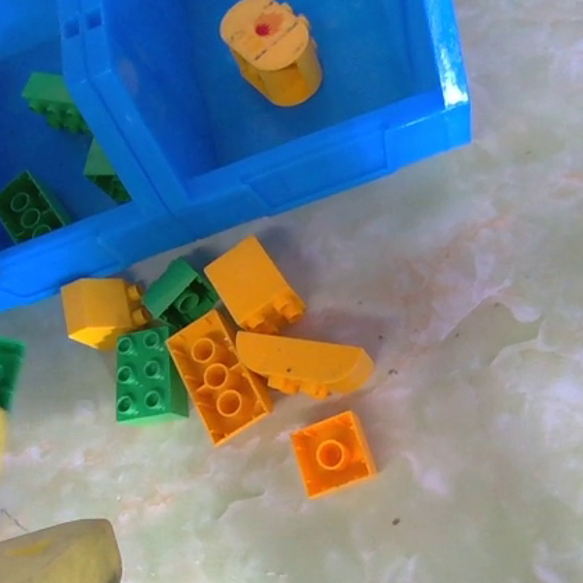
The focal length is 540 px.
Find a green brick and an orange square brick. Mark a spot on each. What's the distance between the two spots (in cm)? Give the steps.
Green brick: at (150, 393), depth ≈ 27.5 cm
Orange square brick: at (332, 451), depth ≈ 25.2 cm
Offset across the image ≈ 9.6 cm
Depth offset = 27.5 − 25.2 = 2.3 cm
Distance = √(offset across the image² + depth offset²) = √(9.6² + 2.3²) = 9.9 cm
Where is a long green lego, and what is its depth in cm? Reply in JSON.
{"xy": [49, 97], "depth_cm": 33.6}
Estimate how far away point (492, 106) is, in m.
0.305
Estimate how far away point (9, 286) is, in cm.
29.2
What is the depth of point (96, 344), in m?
0.304
